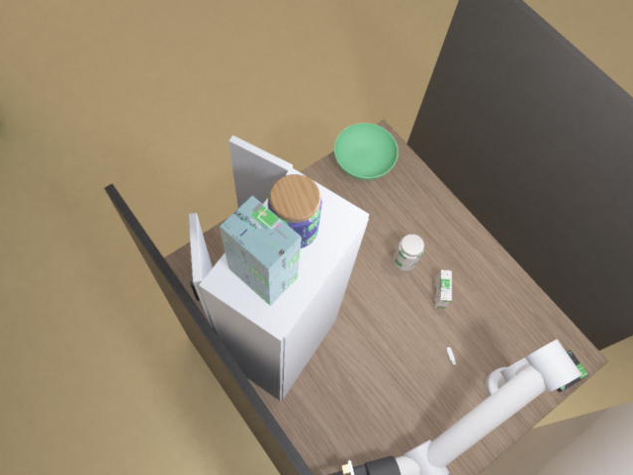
### Tell me the distance from the viewpoint to the box at column 261, row 249. Answer in feet. Leave out the unit.
3

### Please report how much more distance separates the camera from the spot at pixel column 223, row 193 than from the jar at column 297, row 205. Answer in feet. Leave out the unit.
6

### what depth is the spot at pixel column 196, row 466 at
Answer in feet. Leave out the unit.
7

### The spot at pixel column 22, row 199 — depth, in feet? Leave out the unit.
9

### Estimate the camera's range to the spot at pixel column 271, row 370. Answer in feet. Leave out the unit.
4

### Would you say the spot at pixel column 5, row 437 sits under 6 ft away from the camera?
No

### In this image, which is closer: the spot at pixel column 496, row 218 or the spot at pixel column 485, row 23?
spot at pixel column 485, row 23

### Now find how far the jar at column 297, row 205 is from the spot at pixel column 22, row 199. Answer in feet. Leave out the unit.
7

